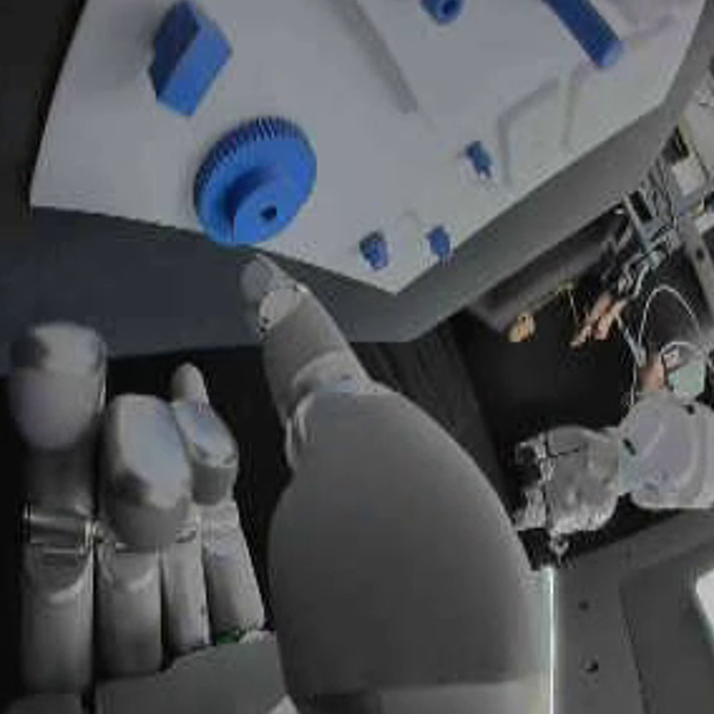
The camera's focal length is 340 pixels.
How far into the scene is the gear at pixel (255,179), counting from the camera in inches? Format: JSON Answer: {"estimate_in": 5.4}
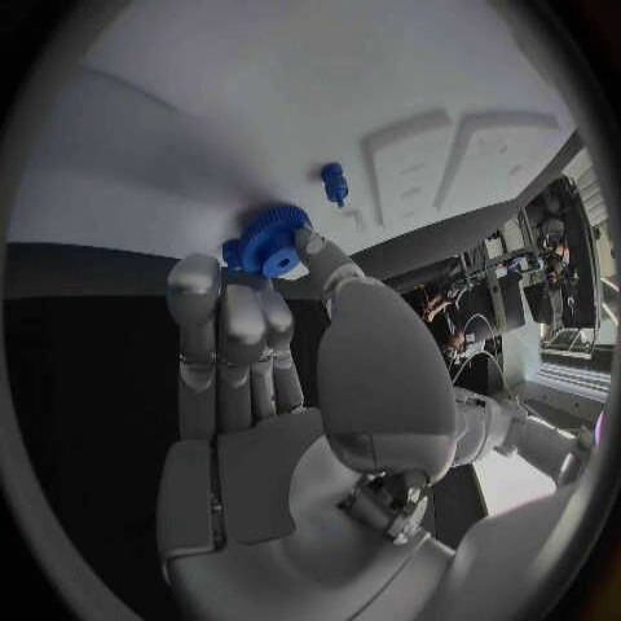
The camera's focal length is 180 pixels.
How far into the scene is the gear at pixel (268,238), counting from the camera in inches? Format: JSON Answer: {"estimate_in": 4.7}
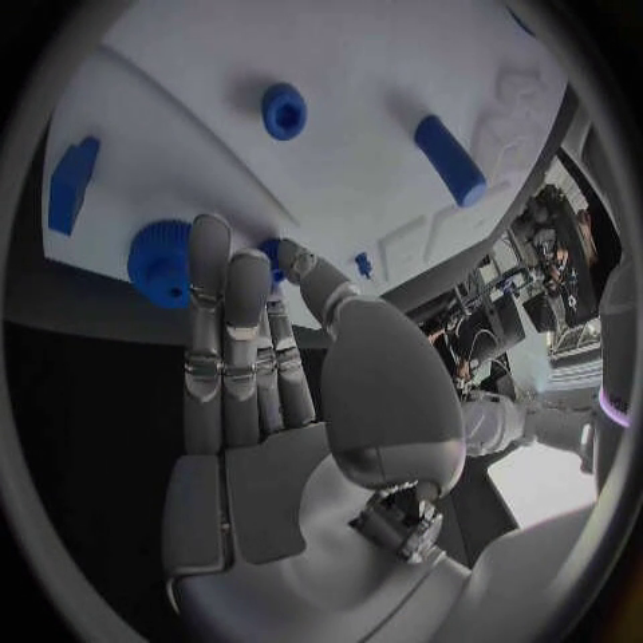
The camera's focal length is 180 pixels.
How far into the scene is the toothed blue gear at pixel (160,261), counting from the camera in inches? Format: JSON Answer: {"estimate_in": 3.0}
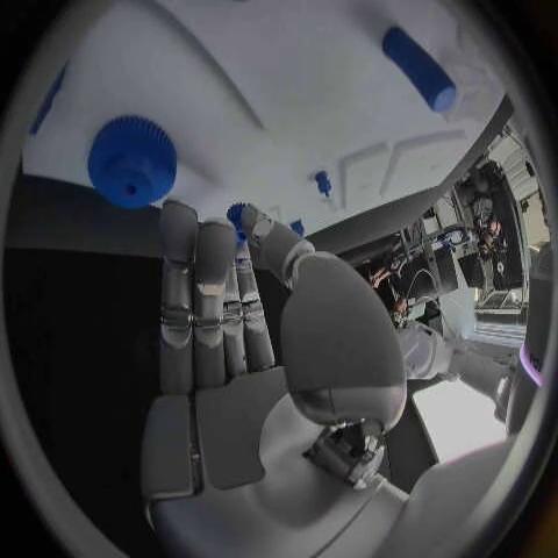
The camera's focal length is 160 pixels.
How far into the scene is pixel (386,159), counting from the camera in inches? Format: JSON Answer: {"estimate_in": 5.0}
